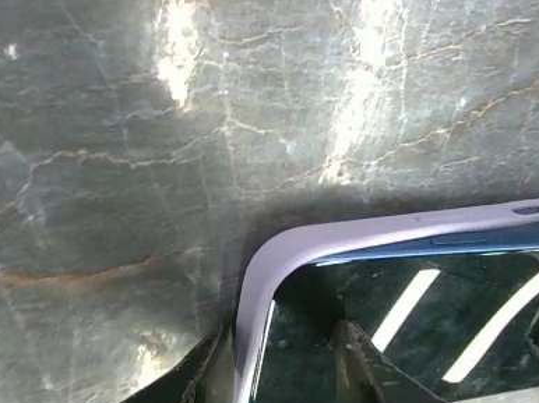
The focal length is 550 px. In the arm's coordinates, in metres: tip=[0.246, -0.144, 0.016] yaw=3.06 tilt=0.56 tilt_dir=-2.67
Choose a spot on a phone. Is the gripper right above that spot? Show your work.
Phone: pixel (447, 304)
Spot straight below the gripper: (286, 337)
Gap right in the image ≈ 0.048 m
Gap up in the image ≈ 0.000 m
Image right, in the arm's axes = (cos(yaw), sin(yaw)) = (cos(3.06), sin(3.06)) = (-0.997, 0.082)
Image up, in the arm's axes = (-sin(yaw), cos(yaw)) = (-0.082, -0.997)
Move = gap right × image right + gap up × image up = 0.048 × (-0.997, 0.082) + 0.000 × (-0.082, -0.997) = (-0.048, 0.004) m
New position = tip + move = (0.246, -0.144) + (-0.048, 0.004) = (0.198, -0.140) m
Distance to move = √((-0.048)² + 0.004²) = 0.048 m
Lined up (within 0.02 m)? 0.048 ≥ 0.02, so no
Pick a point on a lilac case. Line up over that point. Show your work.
Lilac case: pixel (299, 246)
Spot straight below the gripper: (286, 337)
Gap right in the image ≈ 0.004 m
Gap up in the image ≈ 0.027 m
Image right, in the arm's axes = (cos(yaw), sin(yaw)) = (cos(3.06), sin(3.06)) = (-0.997, 0.082)
Image up, in the arm's axes = (-sin(yaw), cos(yaw)) = (-0.082, -0.997)
Move = gap right × image right + gap up × image up = 0.004 × (-0.997, 0.082) + 0.027 × (-0.082, -0.997) = (-0.006, -0.027) m
New position = tip + move = (0.246, -0.144) + (-0.006, -0.027) = (0.240, -0.171) m
Distance to move = √((-0.006)² + (-0.027)²) = 0.028 m
Lined up before moving (within 0.02 m)? 0.028 ≥ 0.02, so no
